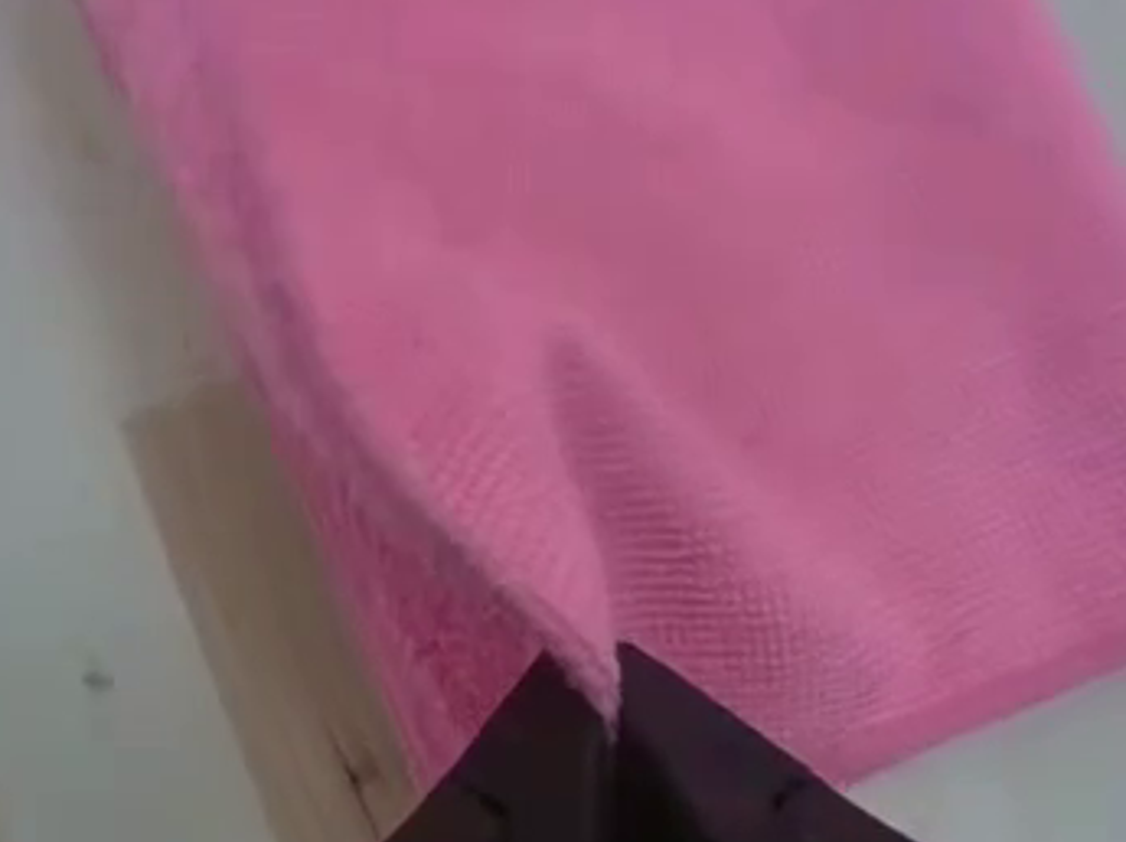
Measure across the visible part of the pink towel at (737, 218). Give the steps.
Physical size ≈ 13.0 cm
Endpoints: (279, 422), (1067, 73)
Size in the image = √((1067 - 279)² + (422 - 73)²) = 862 px
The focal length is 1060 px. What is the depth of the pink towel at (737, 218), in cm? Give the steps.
Depth = focal length · physical size / size in the image = 1060 · 13.0 / 862 = 16.0 cm
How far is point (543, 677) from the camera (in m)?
0.10
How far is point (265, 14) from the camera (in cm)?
14.7
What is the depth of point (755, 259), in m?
0.15
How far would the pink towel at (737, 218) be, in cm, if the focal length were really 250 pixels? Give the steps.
Depth = focal length · physical size / size in the image = 250 · 13.0 / 862 = 3.8 cm
